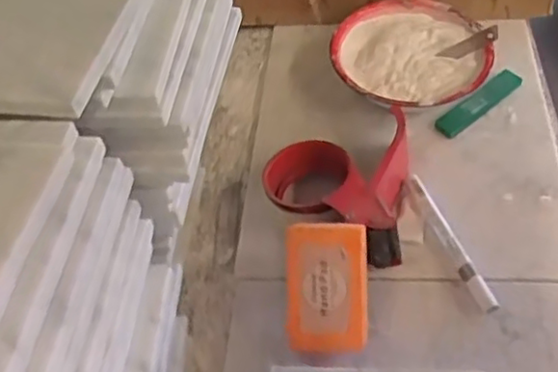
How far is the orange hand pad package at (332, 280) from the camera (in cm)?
52.8
